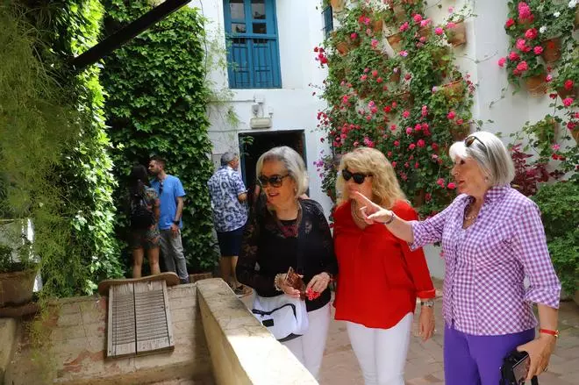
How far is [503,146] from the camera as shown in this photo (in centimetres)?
196

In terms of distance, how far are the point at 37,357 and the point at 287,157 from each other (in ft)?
5.33

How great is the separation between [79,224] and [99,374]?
111 cm

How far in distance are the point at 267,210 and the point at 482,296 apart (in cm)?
112

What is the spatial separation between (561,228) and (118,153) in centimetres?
554

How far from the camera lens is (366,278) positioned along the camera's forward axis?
2.39 m

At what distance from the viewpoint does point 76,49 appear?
3.07 metres

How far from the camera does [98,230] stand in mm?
3998

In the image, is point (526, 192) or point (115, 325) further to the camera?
point (526, 192)

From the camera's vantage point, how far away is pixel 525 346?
184cm

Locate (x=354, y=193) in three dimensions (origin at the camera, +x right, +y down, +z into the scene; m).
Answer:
(0.32, 0.00, 2.27)

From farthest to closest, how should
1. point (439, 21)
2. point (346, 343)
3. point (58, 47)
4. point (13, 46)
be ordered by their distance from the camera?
point (439, 21) > point (346, 343) > point (58, 47) > point (13, 46)

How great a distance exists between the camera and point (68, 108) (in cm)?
225

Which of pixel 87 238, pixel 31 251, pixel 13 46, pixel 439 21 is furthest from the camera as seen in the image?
pixel 439 21

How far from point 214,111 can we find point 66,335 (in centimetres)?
525

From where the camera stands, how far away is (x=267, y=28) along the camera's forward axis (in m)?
8.73

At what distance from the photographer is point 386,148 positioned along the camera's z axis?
622 cm

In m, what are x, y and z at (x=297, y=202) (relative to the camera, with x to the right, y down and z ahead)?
(0.04, 0.05, 2.52)

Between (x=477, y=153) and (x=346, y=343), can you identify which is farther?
(x=346, y=343)

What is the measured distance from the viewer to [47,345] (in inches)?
98.3

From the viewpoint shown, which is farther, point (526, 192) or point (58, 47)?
point (526, 192)

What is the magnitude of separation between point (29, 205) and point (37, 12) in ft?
3.26

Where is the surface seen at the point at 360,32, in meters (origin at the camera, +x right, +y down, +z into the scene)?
(1.03, -2.31, 6.75)
